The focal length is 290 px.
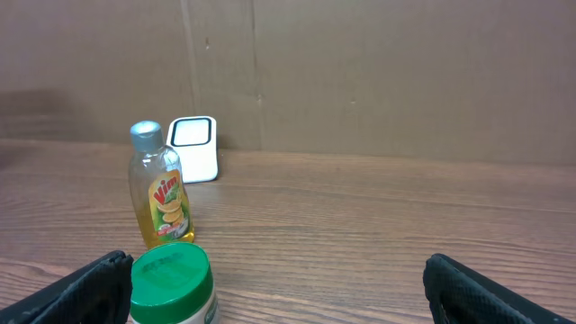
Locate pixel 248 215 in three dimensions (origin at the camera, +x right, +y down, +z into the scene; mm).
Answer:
(-55, 82, 436)

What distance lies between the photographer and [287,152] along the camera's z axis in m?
0.644

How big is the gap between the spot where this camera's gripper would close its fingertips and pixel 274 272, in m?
0.257

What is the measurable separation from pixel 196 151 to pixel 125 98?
300mm

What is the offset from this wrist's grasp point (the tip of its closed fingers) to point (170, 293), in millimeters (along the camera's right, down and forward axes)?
(-84, 62, 117)

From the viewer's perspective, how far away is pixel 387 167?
568 millimetres

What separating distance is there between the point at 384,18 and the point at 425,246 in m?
0.385

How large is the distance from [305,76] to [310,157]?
6.54 inches

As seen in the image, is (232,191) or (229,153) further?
(229,153)

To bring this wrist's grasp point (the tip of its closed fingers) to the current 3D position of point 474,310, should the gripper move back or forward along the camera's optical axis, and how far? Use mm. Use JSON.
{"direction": "back", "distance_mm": 24}

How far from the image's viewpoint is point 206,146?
1.716ft

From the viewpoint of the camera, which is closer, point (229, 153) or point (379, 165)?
point (379, 165)

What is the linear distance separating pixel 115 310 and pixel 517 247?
443 mm

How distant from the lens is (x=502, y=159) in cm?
56.8

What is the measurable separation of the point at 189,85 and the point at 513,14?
607 mm

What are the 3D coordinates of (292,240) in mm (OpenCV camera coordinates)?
(9, 105, 384)

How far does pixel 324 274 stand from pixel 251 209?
0.538 feet

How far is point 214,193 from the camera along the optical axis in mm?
496

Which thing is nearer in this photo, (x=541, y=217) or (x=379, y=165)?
(x=541, y=217)

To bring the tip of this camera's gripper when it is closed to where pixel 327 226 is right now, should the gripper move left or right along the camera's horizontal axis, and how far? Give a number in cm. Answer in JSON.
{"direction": "right", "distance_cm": 5.9}

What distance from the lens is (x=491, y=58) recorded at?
503mm

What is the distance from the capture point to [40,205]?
0.473m

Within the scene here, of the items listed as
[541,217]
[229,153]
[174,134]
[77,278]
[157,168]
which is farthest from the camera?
[229,153]

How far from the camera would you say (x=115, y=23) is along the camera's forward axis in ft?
1.992

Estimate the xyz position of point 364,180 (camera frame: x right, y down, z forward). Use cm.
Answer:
(14.3, 3.6, 52.5)

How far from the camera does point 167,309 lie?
0.679ft

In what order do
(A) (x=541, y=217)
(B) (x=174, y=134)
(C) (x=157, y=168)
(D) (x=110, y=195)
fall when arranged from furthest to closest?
(B) (x=174, y=134), (D) (x=110, y=195), (A) (x=541, y=217), (C) (x=157, y=168)
